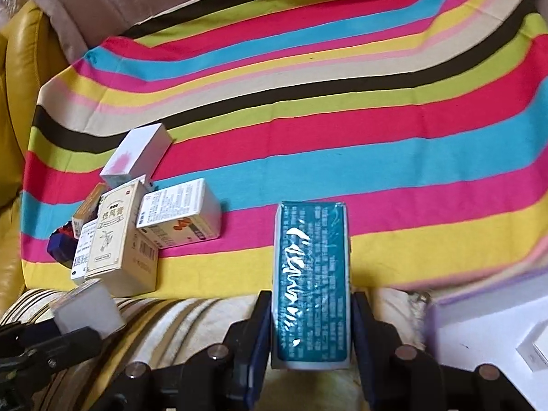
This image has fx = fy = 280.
Measure the width of the teal wrapped box from the image. Tell me briefly.

Approximately 0.029 meters.

